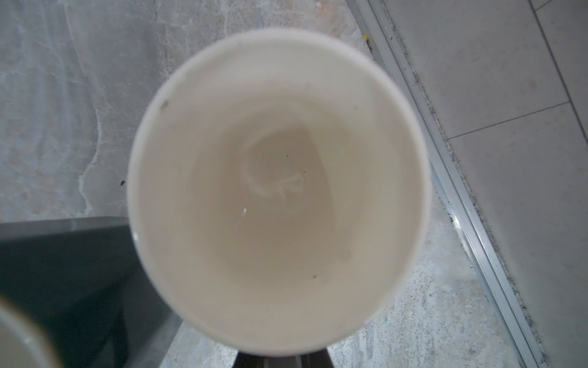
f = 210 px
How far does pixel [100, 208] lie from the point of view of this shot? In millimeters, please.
about 147mm
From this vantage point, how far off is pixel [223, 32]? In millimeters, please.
about 154mm
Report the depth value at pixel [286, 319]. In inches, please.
about 3.0in
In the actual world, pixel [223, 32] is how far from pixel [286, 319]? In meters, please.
about 0.182m
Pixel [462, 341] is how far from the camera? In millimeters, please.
about 181mm
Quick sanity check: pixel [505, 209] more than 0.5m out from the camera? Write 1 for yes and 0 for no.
0
